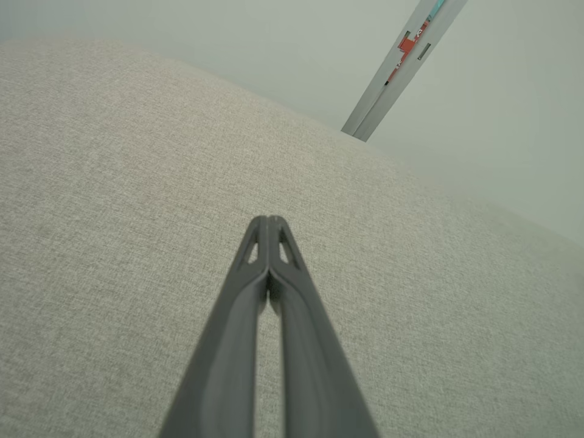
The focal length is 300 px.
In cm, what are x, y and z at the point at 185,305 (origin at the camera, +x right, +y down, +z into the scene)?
(-6.2, 5.1, 16.9)

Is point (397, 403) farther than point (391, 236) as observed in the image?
No

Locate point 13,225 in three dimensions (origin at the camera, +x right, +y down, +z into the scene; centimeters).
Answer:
(-16.2, 0.4, 15.2)

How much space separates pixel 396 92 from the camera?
27.62 inches

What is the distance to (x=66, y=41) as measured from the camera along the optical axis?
0.315 metres

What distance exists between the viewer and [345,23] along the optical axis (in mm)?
614

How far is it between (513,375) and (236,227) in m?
0.247

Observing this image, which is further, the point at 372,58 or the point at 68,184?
the point at 372,58

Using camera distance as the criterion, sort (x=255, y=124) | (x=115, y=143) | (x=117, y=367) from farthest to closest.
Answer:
1. (x=255, y=124)
2. (x=115, y=143)
3. (x=117, y=367)

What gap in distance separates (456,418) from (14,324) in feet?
0.868

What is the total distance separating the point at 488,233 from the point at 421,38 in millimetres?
459

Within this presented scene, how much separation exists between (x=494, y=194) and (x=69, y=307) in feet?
3.262

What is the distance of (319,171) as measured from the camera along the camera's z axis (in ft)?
1.048

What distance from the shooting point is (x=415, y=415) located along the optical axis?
19.2 cm

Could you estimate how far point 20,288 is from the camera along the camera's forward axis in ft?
0.450

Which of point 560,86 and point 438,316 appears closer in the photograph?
point 438,316

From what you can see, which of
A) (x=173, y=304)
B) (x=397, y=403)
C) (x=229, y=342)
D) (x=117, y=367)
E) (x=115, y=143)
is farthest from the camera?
(x=115, y=143)

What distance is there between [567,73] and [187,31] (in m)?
0.834

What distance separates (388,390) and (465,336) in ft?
0.316

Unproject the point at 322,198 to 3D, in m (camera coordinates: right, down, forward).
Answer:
(0.029, -0.021, 0.288)

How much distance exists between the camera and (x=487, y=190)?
0.858 meters

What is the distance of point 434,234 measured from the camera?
0.331 meters

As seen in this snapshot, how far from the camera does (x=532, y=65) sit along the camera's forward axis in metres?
0.648
